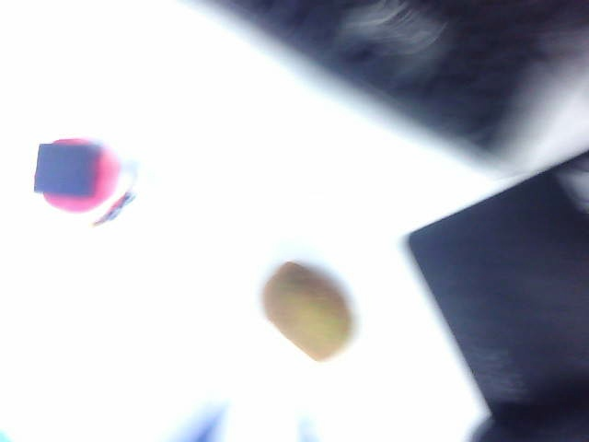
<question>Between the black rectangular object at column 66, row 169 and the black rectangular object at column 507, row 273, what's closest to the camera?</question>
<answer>The black rectangular object at column 66, row 169 is nearer.</answer>
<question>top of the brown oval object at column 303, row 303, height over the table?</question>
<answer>It reaches 0.053 m.</answer>
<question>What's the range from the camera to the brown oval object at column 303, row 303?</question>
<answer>It's roughly 0.245 m from the lens.</answer>
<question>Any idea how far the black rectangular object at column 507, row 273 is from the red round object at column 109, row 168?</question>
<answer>It comes to 0.277 m.</answer>
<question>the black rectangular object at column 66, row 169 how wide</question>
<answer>Approximately 0.035 m.</answer>
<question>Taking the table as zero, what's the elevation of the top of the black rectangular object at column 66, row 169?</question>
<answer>Its top is 0.053 m up.</answer>
